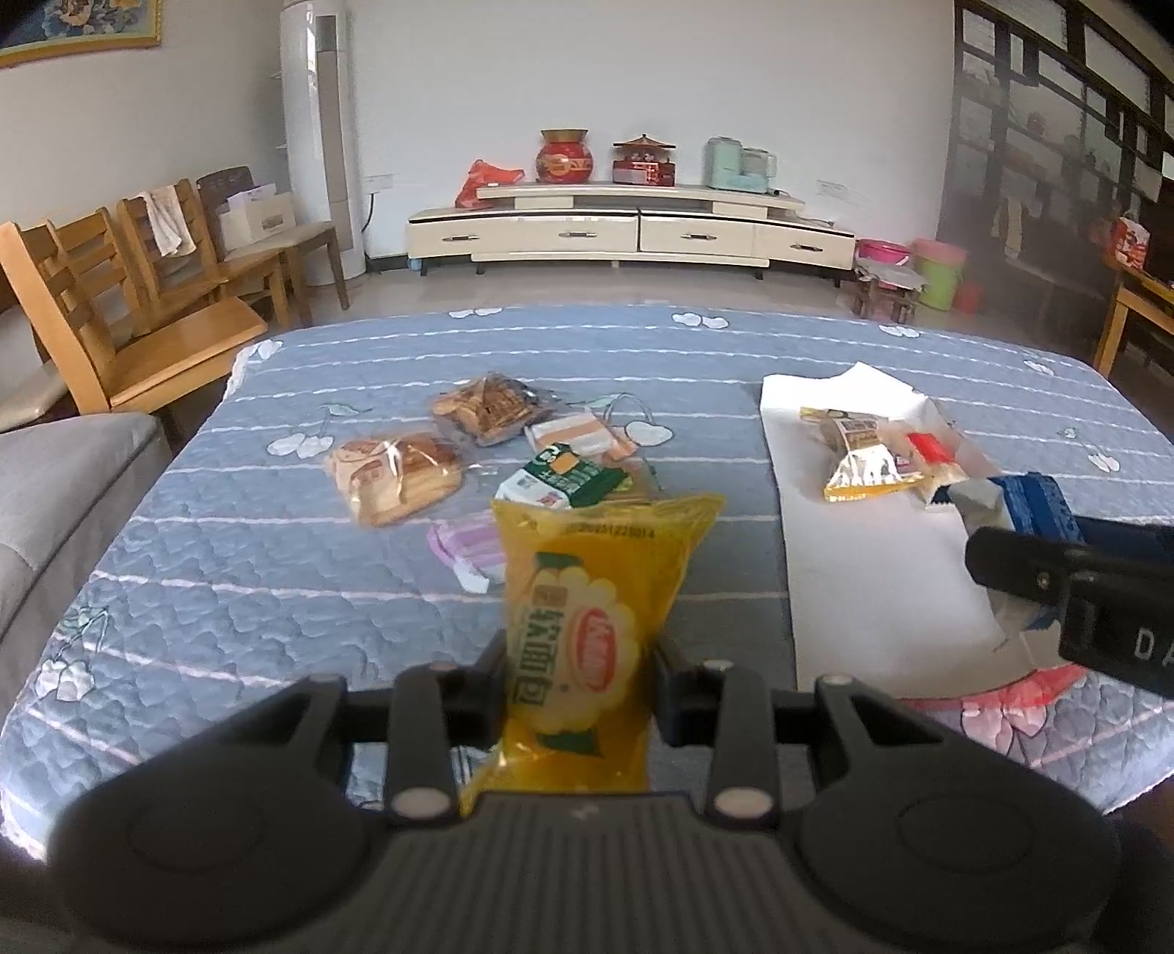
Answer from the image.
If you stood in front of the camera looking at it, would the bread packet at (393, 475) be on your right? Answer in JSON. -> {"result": "yes"}
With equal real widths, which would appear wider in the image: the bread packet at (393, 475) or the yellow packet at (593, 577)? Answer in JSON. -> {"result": "the yellow packet"}
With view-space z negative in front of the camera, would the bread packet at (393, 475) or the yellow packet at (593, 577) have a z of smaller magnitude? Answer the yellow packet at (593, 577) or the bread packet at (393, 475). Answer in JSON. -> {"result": "the yellow packet"}
